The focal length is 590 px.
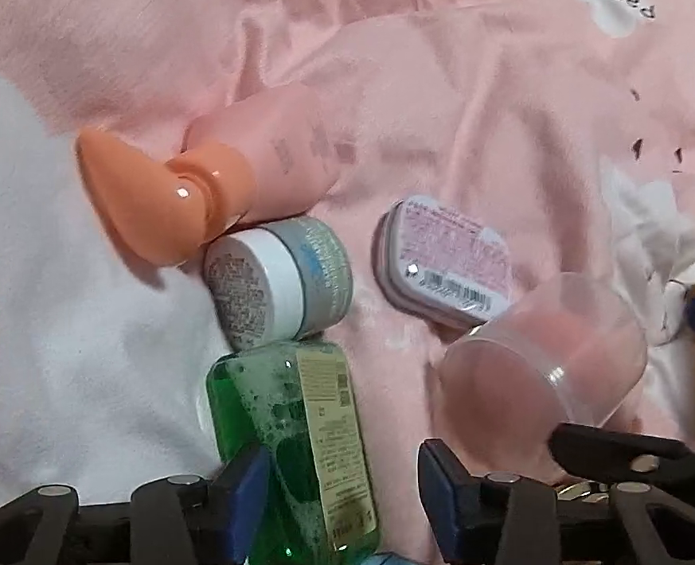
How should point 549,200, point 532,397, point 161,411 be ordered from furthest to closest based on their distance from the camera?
1. point 549,200
2. point 532,397
3. point 161,411

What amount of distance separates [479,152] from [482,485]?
193 mm

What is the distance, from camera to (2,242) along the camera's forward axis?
0.098m

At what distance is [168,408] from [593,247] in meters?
0.198

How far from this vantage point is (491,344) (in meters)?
0.197

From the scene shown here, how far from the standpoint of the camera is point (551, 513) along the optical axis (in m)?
0.087

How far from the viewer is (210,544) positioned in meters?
0.097

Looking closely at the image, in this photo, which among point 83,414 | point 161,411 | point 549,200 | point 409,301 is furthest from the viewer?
point 549,200

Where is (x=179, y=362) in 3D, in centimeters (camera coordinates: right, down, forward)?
(-4.4, 2.1, 15.2)

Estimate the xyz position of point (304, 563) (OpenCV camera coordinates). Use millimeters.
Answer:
(-12, 76, 148)

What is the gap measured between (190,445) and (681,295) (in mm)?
326

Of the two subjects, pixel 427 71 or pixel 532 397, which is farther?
pixel 427 71

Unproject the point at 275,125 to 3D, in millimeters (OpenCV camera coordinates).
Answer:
(-23, -50, 185)

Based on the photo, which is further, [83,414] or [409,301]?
[409,301]

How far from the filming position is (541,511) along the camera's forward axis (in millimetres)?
88

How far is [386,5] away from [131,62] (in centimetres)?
17.8

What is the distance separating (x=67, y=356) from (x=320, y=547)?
84 millimetres

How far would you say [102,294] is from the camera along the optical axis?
128mm

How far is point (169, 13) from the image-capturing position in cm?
16.7

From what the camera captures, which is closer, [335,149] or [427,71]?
[335,149]

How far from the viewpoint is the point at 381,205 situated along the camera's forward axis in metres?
0.236

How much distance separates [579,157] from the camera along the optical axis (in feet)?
0.881

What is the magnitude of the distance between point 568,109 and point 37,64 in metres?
0.251
